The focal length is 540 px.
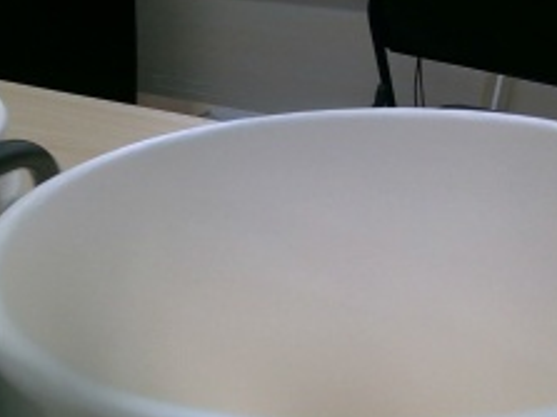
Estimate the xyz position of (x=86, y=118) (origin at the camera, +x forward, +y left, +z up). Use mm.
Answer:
(483, 171, 80)

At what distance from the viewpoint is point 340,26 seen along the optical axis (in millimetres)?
1506

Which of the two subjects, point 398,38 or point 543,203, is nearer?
point 543,203

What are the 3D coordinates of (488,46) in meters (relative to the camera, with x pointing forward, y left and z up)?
(0.858, -0.334, 0.258)

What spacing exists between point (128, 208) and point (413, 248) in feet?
0.172

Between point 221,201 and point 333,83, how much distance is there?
5.071 feet

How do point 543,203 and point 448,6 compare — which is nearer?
point 543,203

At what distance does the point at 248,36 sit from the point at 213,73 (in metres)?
0.182

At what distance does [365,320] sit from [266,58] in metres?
1.618

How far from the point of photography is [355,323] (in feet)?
0.342

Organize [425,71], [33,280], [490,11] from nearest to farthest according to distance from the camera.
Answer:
[33,280] < [490,11] < [425,71]

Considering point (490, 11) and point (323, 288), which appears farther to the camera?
point (490, 11)

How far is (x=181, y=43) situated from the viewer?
5.749 ft

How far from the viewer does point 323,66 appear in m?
1.581

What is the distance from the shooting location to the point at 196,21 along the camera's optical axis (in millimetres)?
1692

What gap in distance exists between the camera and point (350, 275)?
0.344 feet

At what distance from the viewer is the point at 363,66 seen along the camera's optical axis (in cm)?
153.0

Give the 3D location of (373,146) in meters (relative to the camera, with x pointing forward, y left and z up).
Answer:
(0.102, -0.018, 0.012)

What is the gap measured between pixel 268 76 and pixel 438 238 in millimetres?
1623

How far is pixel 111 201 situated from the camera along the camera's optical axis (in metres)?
0.088

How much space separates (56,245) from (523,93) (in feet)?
4.868

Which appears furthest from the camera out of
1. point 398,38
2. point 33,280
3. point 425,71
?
point 425,71

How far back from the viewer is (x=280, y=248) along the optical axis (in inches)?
4.09
